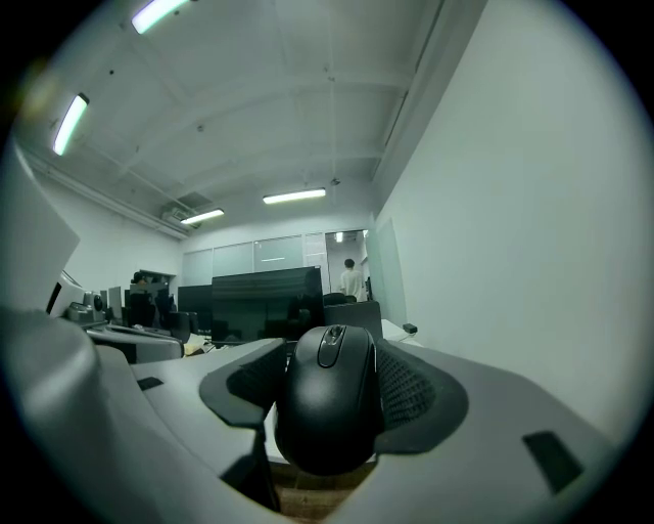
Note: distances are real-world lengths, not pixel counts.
Please estimate how far the spot at [234, 246] lies from the spot at [227, 228].
0.61m

how far is it the spot at [377, 185] to the spot at [221, 198]
4.52m

Estimate the distance between the camera and the spot at [234, 246].
3.84m

